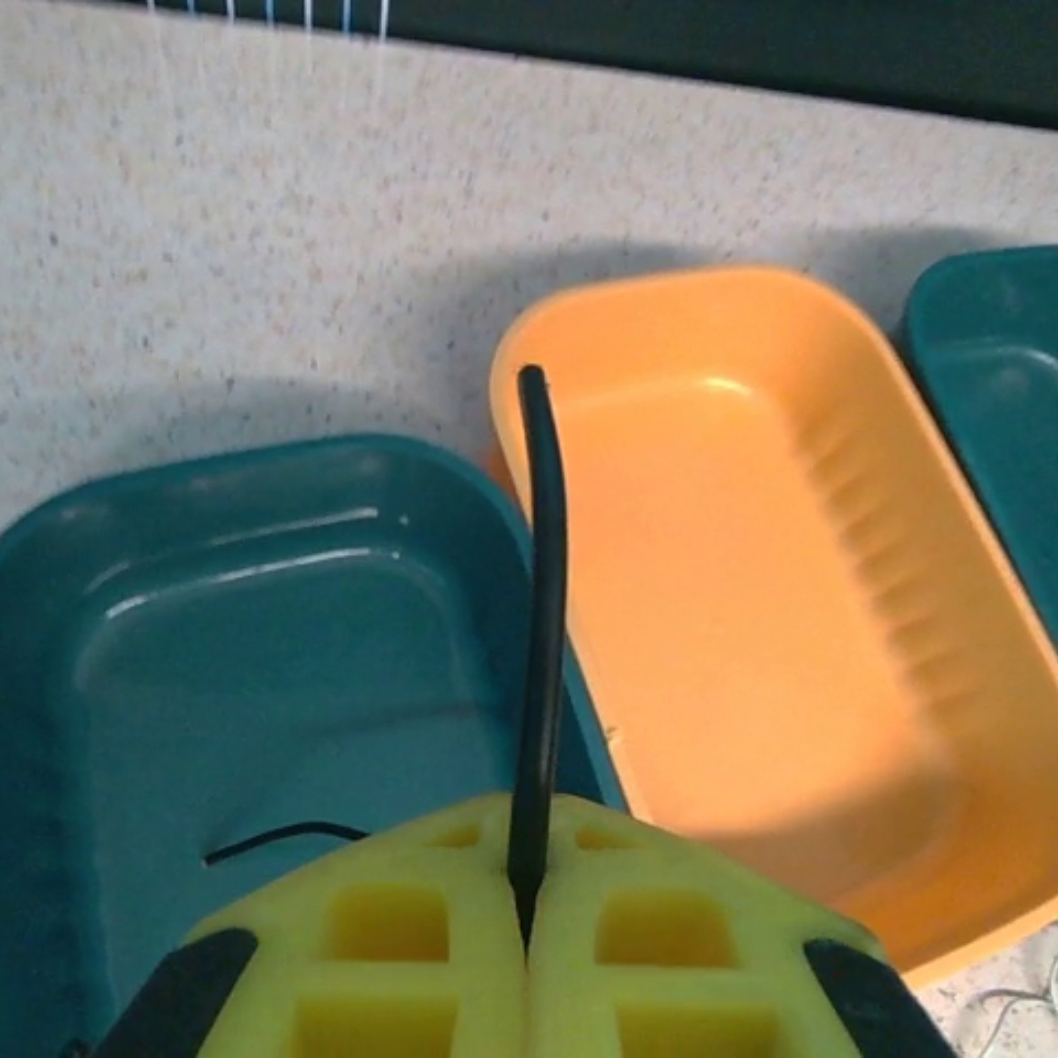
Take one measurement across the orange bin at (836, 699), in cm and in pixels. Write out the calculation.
Physical size ≈ 24.2 cm
Edge pixels: (618, 282), (960, 964)
Size in pixels = √((960 - 618)² + (964 - 282)²) = 763 px
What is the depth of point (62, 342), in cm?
33.0
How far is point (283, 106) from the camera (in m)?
0.40
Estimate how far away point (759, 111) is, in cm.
46.7
